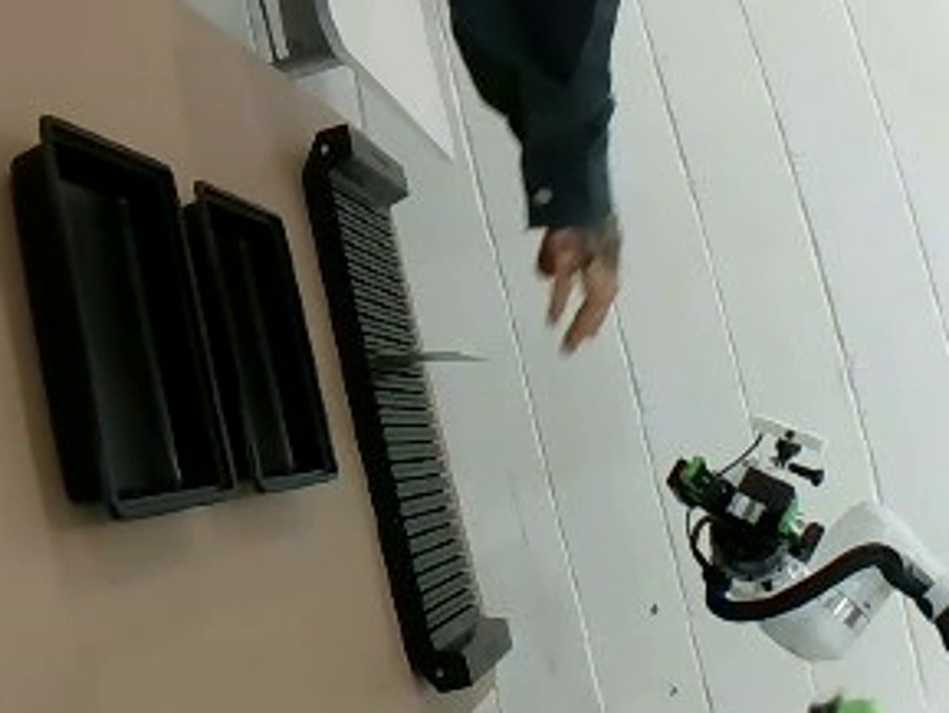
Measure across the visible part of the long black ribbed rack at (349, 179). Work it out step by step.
Real size ≈ 46.7 cm
Edges: (339, 130), (467, 684)
Size in the image = √((467 − 339)² + (684 − 130)²) = 569 px
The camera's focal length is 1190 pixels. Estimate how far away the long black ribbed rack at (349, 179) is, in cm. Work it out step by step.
Distance from the camera = focal length × real size ÷ size in the image = 1190 × 46.7 ÷ 569 = 97.7 cm
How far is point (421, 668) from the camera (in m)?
0.925
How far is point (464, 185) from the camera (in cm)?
219.2
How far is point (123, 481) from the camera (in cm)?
55.8
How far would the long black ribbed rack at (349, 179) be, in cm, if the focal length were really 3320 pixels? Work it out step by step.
Distance from the camera = focal length × real size ÷ size in the image = 3320 × 46.7 ÷ 569 = 272.5 cm
